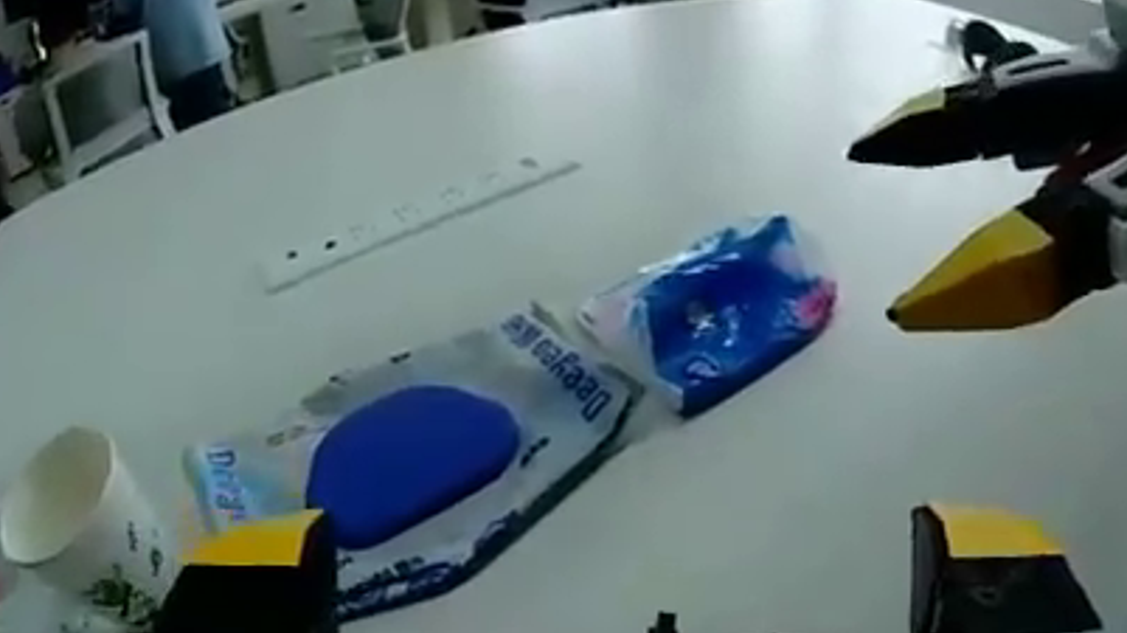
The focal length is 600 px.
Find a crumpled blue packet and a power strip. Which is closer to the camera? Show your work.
Crumpled blue packet: at (718, 308), depth ≈ 34.1 cm
Power strip: at (422, 220), depth ≈ 46.5 cm
Comparison: 34.1 < 46.5
Closer to the camera: crumpled blue packet
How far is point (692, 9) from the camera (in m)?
1.156
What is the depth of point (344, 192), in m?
0.516
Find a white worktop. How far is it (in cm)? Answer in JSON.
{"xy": [774, 139], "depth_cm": 57.2}
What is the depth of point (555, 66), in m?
0.813
